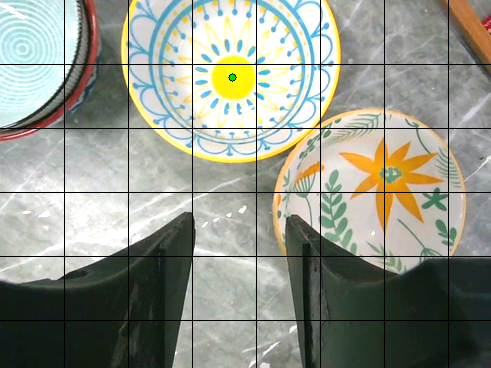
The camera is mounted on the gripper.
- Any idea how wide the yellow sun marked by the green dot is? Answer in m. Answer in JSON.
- {"value_m": 0.030}
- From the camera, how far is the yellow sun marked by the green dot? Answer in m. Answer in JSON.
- {"value_m": 0.214}
